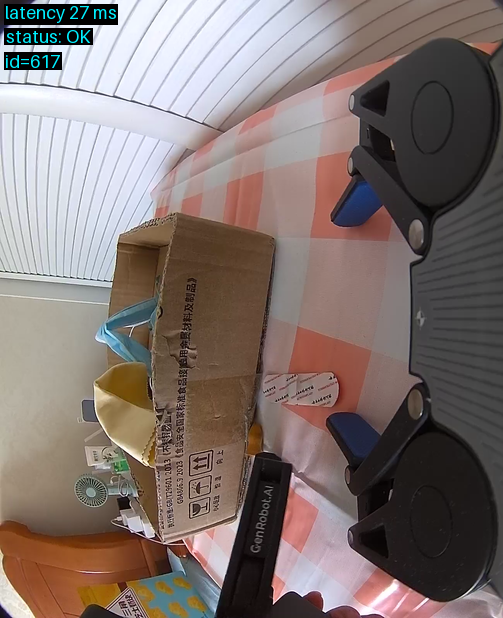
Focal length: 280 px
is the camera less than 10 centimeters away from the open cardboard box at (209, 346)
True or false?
false

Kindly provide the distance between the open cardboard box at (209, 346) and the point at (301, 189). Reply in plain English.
Close to 11.9 centimeters.

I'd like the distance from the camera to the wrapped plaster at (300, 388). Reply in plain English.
It's roughly 17.7 centimeters from the lens.

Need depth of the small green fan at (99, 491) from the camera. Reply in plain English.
Close to 61.6 centimeters.

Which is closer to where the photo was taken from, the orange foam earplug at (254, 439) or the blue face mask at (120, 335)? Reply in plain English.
The orange foam earplug is nearer.

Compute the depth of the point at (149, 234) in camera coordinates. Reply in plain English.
24.3 centimeters, roughly.

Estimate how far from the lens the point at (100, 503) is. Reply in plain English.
Roughly 60.8 centimeters from the viewpoint.

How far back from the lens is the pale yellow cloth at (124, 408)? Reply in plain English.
That's 21.9 centimeters.

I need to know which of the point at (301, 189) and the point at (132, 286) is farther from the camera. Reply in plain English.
The point at (132, 286) is deeper.

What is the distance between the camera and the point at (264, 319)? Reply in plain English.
Maybe 20.4 centimeters.

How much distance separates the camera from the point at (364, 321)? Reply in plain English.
Its depth is about 14.5 centimeters.

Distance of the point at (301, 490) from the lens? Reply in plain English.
That's 17.0 centimeters.

